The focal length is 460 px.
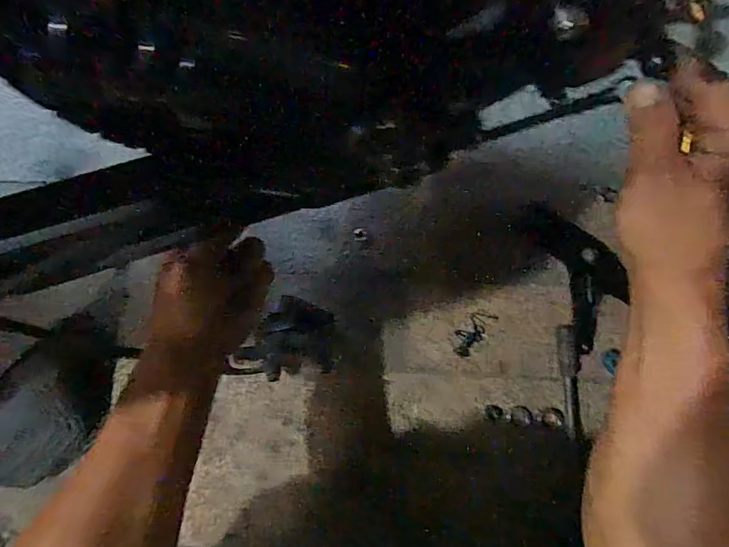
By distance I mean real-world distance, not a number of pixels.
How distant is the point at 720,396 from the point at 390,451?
31.9 centimetres

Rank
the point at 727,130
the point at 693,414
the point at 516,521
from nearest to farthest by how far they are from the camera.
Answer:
the point at 727,130 < the point at 693,414 < the point at 516,521

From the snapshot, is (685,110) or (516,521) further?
(516,521)

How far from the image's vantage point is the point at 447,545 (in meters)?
0.47

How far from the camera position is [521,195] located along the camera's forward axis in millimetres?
472

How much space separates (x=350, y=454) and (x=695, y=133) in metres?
0.42

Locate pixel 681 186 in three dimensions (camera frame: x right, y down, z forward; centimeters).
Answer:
(15.9, -4.4, 23.1)

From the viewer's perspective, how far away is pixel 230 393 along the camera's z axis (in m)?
0.50

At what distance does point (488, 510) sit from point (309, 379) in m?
0.22

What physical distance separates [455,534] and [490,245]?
293 millimetres

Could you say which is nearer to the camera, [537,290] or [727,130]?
[727,130]

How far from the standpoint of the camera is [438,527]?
0.47 metres

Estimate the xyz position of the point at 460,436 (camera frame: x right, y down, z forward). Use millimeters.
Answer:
(99, 169, 484)

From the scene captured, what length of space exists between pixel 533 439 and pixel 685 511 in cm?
23.3

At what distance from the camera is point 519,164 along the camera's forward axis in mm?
463

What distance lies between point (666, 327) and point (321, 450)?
36.5cm

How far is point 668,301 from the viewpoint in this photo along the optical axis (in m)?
0.25

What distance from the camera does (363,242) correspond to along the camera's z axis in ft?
1.65

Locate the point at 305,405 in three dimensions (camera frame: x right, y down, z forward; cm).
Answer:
(-6.5, 14.4, 50.5)

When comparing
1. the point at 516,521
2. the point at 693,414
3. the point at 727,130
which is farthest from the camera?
the point at 516,521

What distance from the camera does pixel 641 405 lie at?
0.27 m

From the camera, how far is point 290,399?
50.4cm
